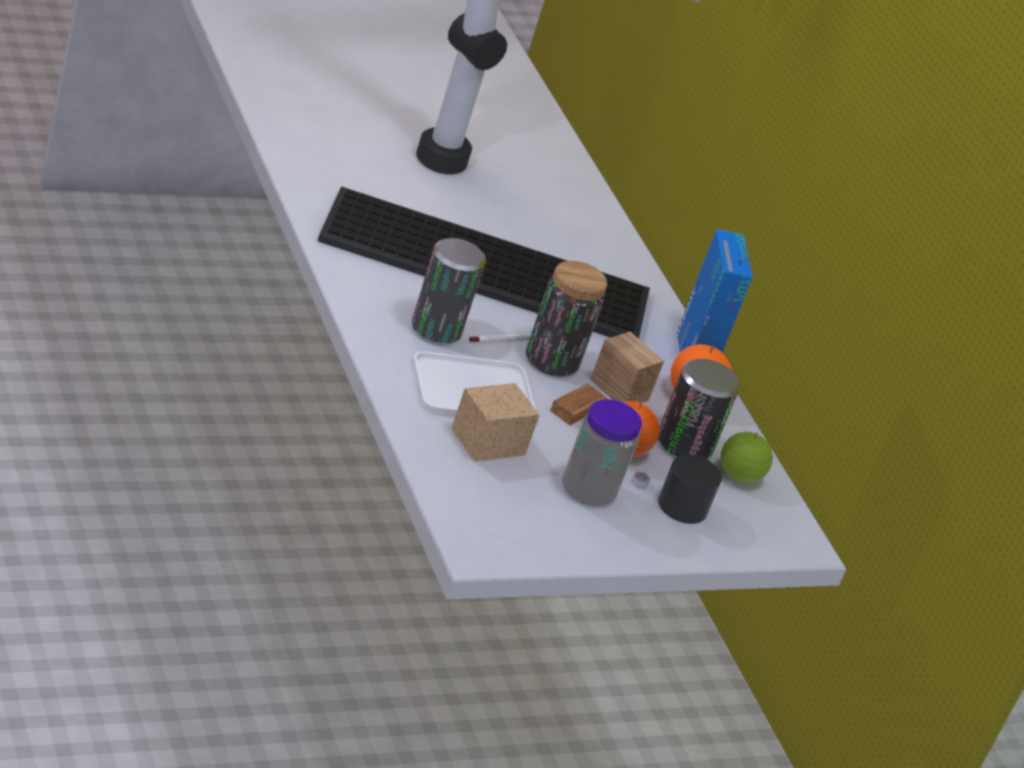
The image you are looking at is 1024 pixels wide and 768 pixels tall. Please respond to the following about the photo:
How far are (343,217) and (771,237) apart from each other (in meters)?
0.810

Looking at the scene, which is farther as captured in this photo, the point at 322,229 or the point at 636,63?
the point at 636,63

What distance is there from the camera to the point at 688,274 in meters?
3.962

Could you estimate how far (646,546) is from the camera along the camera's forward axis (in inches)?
112.19

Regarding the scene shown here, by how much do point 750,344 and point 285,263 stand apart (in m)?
0.971

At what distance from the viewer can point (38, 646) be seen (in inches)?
135.20

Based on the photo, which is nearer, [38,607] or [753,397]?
[38,607]

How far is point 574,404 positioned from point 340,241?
0.395 metres

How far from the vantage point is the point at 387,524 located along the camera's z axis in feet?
12.650

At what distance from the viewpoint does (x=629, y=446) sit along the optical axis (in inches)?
111.56

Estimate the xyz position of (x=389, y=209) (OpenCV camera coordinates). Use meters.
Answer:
(-0.162, -0.231, 3.245)

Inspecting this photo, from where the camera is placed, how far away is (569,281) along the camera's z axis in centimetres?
300.2

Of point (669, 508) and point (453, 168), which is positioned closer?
point (669, 508)

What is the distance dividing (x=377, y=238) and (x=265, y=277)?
1150mm

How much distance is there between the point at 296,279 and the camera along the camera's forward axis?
4325 mm

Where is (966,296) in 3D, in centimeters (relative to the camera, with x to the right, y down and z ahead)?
(60.6, -11.7, 327.2)

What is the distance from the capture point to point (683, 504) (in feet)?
9.475
